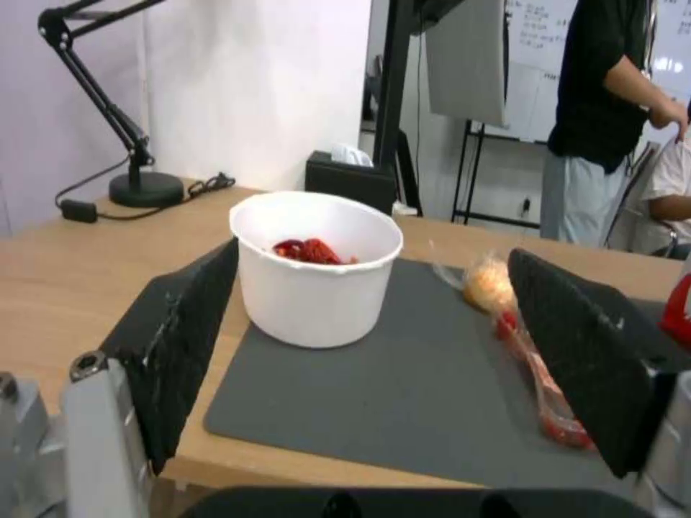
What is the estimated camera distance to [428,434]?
34.1cm

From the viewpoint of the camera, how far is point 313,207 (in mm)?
569

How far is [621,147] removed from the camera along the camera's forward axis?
4.711 feet

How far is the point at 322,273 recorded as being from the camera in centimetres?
37.3

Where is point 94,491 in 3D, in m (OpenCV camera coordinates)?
(-0.041, 0.029, 0.056)

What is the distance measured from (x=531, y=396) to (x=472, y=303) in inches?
6.52

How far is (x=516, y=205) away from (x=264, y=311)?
2.95 m

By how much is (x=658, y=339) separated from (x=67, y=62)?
924 millimetres

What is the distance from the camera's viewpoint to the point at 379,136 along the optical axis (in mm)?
1033

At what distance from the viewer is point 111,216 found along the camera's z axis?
641mm

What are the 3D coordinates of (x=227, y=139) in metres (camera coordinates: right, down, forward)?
(-0.300, -0.222, 0.889)

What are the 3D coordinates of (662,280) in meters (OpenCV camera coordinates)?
(0.690, 0.042, 0.754)

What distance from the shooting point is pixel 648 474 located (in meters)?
0.07

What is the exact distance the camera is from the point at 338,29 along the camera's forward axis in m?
0.80

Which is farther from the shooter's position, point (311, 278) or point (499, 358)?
point (499, 358)

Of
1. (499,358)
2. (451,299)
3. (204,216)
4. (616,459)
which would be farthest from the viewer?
(204,216)

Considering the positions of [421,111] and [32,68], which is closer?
[32,68]

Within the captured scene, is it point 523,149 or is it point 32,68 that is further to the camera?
point 523,149

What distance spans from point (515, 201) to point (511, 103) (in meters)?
0.61

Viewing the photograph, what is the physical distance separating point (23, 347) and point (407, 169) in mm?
1909

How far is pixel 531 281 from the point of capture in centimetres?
11.2

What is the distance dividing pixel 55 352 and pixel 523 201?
10.277ft

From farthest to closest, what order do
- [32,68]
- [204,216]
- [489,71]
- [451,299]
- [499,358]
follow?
1. [489,71]
2. [32,68]
3. [204,216]
4. [451,299]
5. [499,358]
